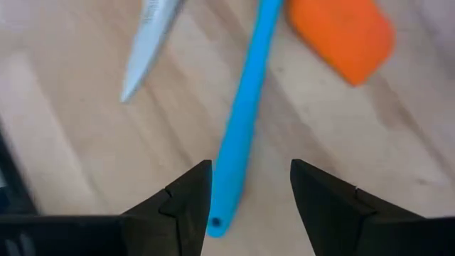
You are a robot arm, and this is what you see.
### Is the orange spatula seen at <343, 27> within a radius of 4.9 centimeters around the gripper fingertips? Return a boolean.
False

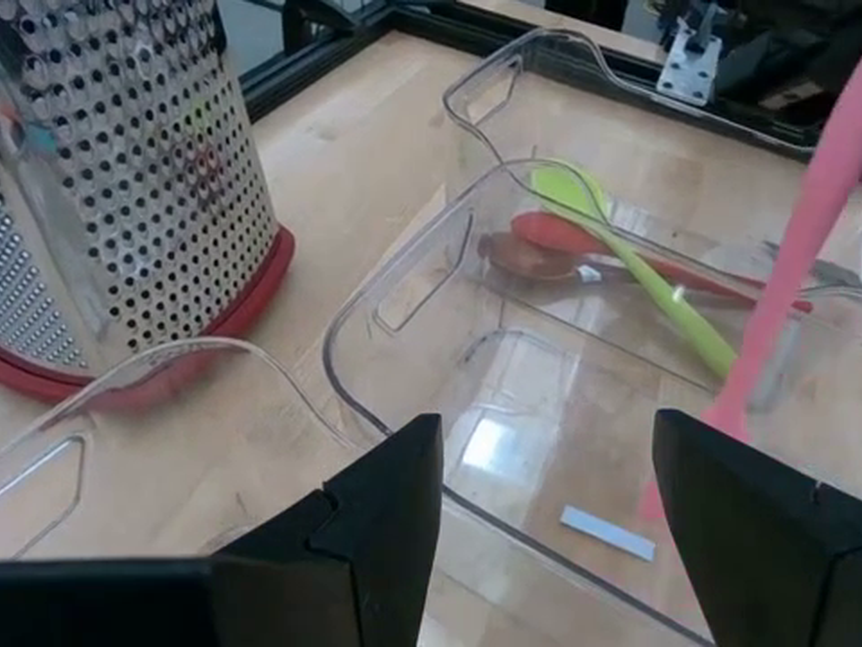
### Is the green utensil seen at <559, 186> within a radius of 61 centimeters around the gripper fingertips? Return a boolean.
True

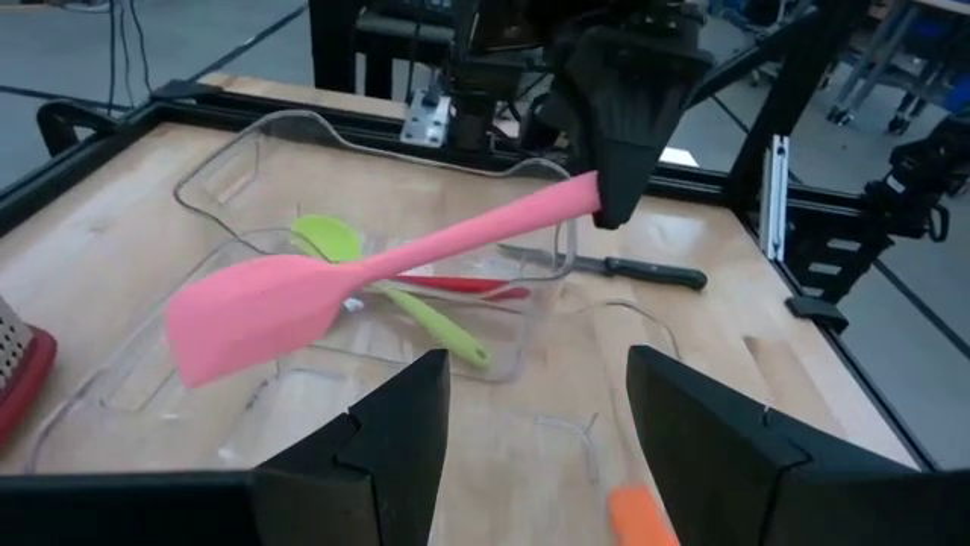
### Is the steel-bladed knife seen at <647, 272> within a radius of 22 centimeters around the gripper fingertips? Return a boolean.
False

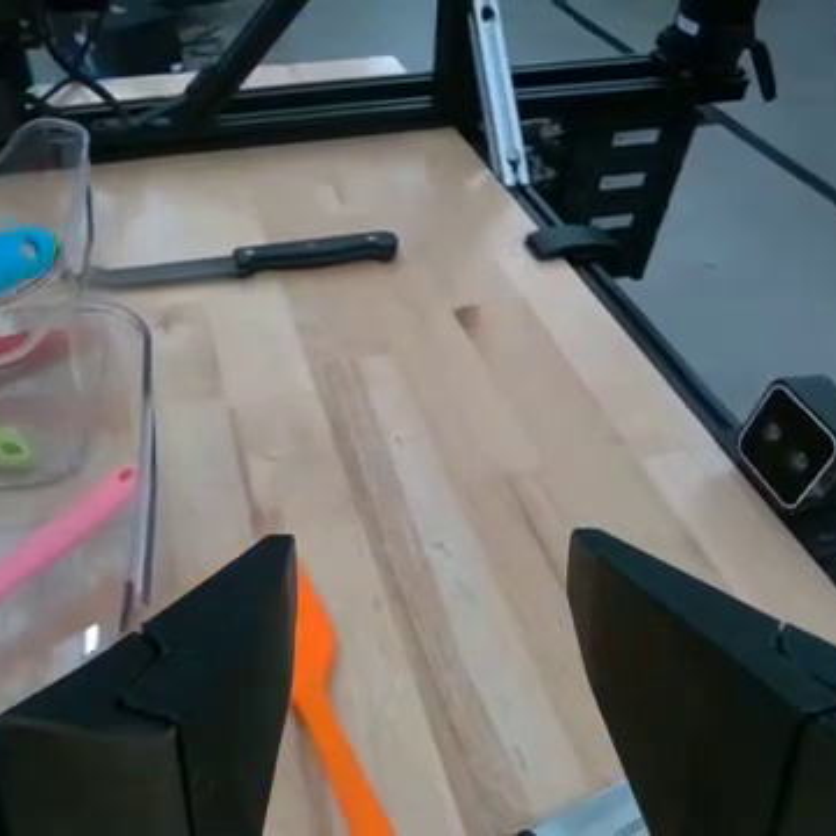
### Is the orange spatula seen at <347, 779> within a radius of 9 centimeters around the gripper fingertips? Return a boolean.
False

